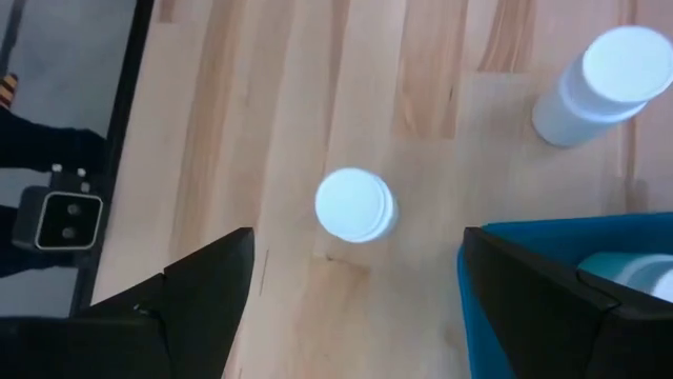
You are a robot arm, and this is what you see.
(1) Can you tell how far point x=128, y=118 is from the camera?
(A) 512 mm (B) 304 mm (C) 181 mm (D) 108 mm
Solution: (B)
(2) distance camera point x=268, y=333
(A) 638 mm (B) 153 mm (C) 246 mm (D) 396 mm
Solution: (C)
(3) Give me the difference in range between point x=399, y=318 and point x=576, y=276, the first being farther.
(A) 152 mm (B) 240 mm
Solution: (A)
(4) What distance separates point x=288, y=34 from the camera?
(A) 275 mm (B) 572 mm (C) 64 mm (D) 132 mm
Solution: (A)
